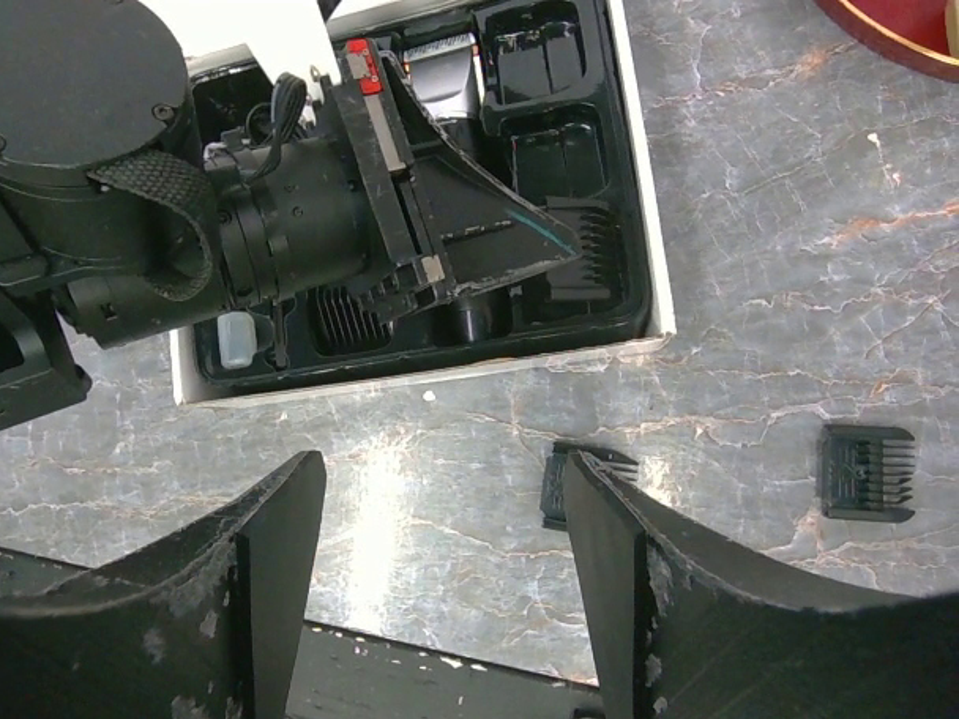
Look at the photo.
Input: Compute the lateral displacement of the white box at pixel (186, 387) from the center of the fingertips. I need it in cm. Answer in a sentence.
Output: The arm's lateral step to align the jaws with the white box at pixel (186, 387) is 15 centimeters to the left.
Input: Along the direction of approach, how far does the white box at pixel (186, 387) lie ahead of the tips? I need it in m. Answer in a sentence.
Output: In the pointing direction, the distance still to close between the jaws and the white box at pixel (186, 387) is 0.15 meters.
